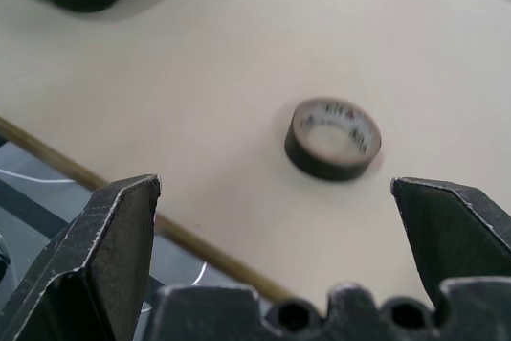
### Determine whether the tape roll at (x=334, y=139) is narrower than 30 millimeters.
no

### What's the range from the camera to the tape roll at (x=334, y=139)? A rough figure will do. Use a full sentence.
From the look of it, the tape roll at (x=334, y=139) is 217 millimeters from the camera.

